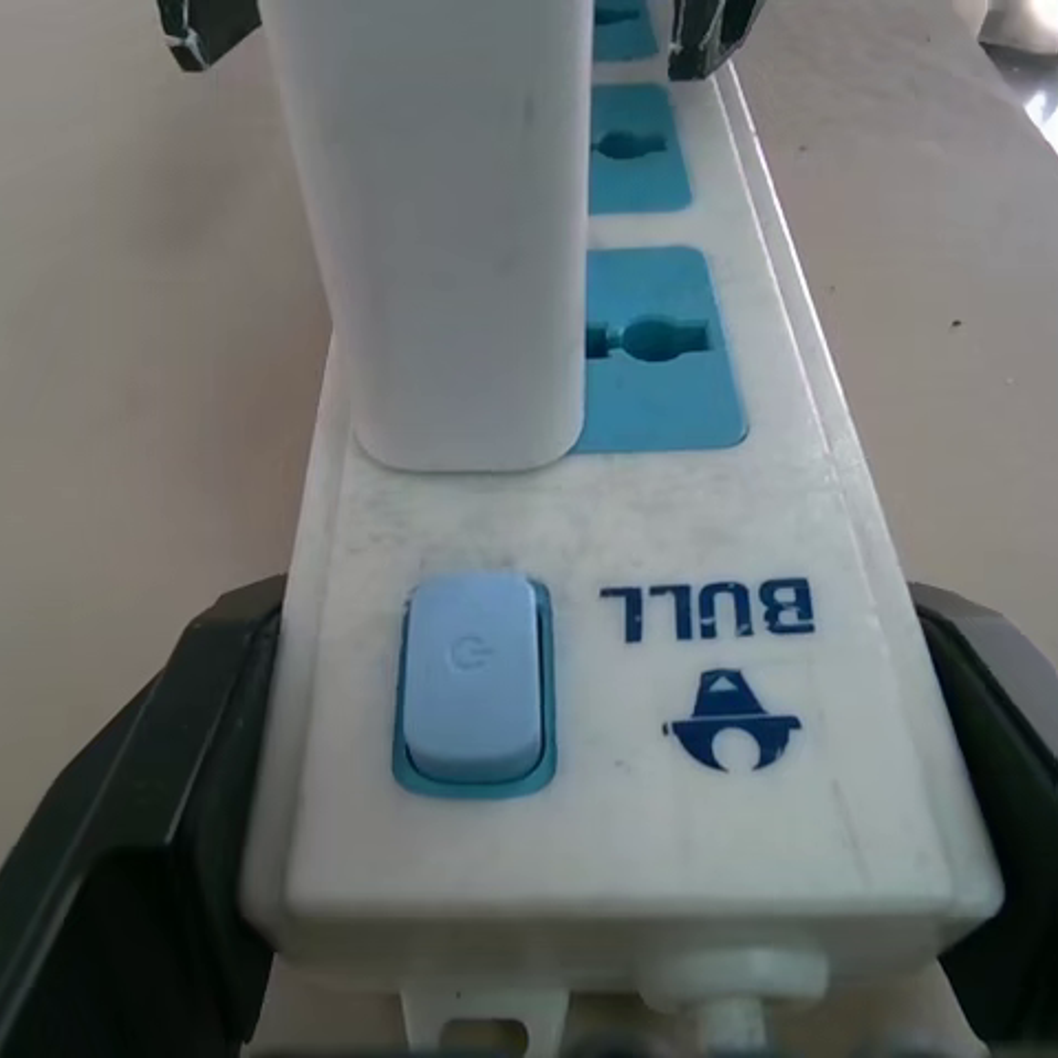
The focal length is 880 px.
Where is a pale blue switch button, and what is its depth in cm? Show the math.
Location: (474, 710)
Edge pixels: (472, 574), (472, 781)
Size in pixels = 781 - 574 = 207 px
Physical size ~ 1.8 cm
Distance = focal length * physical size / size in pixels = 880 * 1.8 / 207 = 7.7 cm
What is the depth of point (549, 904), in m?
0.065
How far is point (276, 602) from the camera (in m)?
0.084
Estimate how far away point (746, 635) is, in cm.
7.5
